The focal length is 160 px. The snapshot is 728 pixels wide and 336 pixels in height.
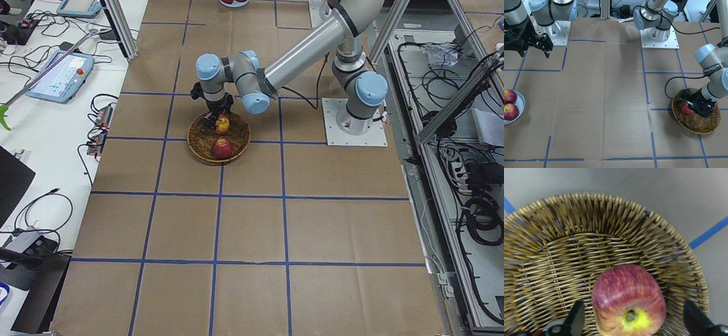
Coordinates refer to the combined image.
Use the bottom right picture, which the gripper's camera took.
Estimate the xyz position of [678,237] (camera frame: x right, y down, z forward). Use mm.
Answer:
(56, -14, 154)

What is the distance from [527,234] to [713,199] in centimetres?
20.9

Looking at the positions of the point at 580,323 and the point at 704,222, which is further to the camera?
the point at 704,222

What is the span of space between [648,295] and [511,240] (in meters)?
0.138

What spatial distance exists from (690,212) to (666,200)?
3.3cm

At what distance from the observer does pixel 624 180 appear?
0.180m

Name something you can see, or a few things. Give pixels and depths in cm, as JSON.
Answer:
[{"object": "pinkish-red streaked apple", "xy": [628, 304], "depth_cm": 13.1}]

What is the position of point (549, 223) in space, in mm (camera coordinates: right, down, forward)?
(-71, -29, 166)

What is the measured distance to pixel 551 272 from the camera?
0.633ft

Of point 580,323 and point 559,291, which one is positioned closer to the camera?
point 580,323

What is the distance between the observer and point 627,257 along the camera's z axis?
0.629 feet

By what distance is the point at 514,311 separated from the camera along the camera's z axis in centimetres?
19.3

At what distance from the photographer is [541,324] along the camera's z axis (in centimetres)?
20.3

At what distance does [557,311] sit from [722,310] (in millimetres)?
221

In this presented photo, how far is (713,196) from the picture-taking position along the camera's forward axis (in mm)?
189

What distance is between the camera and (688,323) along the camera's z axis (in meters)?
0.127

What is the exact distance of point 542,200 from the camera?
0.453 ft

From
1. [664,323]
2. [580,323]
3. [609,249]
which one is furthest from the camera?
[664,323]
